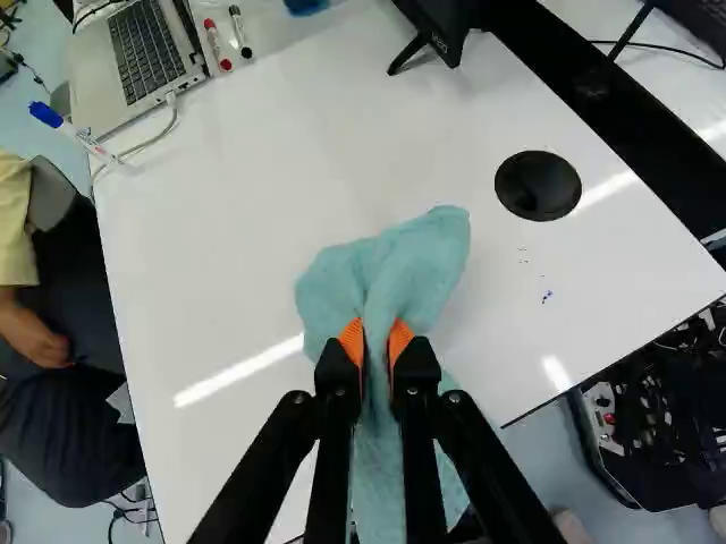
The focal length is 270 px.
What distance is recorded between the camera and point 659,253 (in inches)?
10.17

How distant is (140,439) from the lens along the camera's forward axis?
0.877 ft

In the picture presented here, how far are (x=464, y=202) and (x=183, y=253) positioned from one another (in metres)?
0.330

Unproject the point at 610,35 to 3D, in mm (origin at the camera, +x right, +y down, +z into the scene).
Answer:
(305, -317, 332)

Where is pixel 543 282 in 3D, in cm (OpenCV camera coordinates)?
(16.6, 0.0, 26.4)

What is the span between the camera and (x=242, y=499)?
0.085 metres

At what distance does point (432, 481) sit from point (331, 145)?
0.353m

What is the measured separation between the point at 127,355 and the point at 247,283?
151mm

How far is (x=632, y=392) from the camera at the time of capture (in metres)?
0.733

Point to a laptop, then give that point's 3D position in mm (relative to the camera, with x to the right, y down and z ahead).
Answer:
[141,56], at (-372, -363, 419)

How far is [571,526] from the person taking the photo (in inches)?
29.91

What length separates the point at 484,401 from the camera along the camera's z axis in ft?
0.788

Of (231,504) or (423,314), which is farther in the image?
(423,314)

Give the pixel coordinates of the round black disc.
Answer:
[540,185]

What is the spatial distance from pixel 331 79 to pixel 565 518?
1216mm

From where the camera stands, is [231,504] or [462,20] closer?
[231,504]

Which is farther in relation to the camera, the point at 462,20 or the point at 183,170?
the point at 183,170

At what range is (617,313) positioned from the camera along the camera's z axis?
24.8cm

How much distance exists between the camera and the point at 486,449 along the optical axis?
100mm

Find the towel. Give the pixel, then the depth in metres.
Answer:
(393, 278), 0.178 metres

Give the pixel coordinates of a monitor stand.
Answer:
(441, 28)
